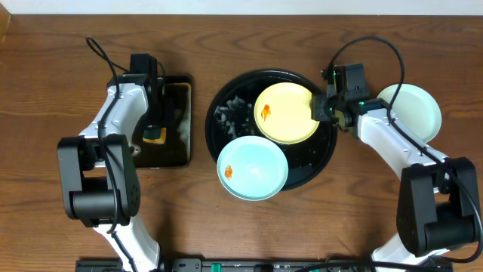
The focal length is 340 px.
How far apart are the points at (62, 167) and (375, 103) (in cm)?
54.4
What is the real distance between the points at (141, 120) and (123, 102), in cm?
25.1
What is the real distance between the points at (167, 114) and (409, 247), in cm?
58.7
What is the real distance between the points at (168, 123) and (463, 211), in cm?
62.0
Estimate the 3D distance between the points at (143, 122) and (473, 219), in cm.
68.3
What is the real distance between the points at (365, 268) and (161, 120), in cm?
56.1
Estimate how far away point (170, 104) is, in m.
0.849
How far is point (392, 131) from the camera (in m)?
0.562
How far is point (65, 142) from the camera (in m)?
0.489
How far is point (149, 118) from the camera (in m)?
0.795
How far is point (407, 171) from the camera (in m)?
0.465
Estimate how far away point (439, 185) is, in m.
0.496
